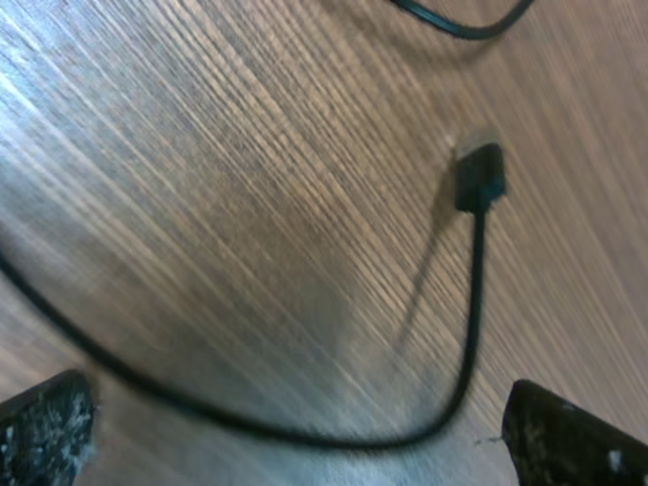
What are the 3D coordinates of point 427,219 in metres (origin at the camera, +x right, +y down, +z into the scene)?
(0.034, -0.008, 0.148)

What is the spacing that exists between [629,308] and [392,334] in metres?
0.129

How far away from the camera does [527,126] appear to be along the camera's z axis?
16.5 cm

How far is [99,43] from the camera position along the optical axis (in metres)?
0.101

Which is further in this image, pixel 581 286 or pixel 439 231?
pixel 581 286

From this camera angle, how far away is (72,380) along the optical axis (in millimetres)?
86

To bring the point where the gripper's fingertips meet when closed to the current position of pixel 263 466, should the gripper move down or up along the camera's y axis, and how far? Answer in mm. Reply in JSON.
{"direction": "down", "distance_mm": 33}

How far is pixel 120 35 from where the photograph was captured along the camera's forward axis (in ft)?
0.339

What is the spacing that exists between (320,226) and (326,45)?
5.3 cm

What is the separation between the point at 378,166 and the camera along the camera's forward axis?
138mm

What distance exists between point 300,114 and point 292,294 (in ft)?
0.172

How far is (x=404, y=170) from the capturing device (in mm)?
143

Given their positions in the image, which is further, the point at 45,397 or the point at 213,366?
the point at 213,366

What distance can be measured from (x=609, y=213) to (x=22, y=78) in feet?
0.700

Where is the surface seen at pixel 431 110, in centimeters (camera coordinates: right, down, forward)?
(3.5, -4.4, 14.5)

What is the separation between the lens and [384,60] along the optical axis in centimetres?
13.6

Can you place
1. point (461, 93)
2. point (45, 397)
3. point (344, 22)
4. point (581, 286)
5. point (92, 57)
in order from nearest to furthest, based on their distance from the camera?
point (45, 397) → point (92, 57) → point (344, 22) → point (461, 93) → point (581, 286)

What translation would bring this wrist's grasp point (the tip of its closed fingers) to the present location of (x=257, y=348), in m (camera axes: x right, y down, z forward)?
(-0.014, -0.003, 0.031)

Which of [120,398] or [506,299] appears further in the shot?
[506,299]

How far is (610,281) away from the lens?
19.5 centimetres

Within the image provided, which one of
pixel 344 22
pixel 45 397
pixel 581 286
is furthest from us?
pixel 581 286

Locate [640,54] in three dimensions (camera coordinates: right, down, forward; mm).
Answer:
(134, -80, 189)

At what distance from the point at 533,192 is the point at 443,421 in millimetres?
92

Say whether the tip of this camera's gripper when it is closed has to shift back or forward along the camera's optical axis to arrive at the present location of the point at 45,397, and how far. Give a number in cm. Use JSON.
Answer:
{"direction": "back", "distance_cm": 1.8}

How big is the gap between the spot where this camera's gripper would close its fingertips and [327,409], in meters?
0.047

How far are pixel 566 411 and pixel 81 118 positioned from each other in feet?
0.390

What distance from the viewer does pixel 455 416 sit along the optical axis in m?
0.162
